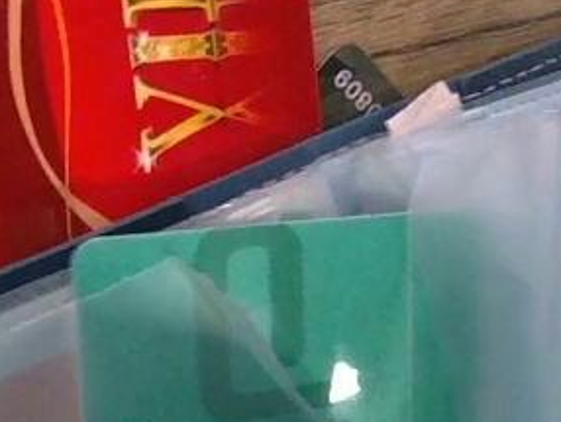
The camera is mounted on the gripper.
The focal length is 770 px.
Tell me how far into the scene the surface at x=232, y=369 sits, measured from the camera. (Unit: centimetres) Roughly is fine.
About 9 cm.

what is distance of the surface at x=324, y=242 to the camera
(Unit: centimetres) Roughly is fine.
9 cm or so.

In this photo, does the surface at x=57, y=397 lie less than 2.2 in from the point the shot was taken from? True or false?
false

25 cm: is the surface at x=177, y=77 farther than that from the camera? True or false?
false

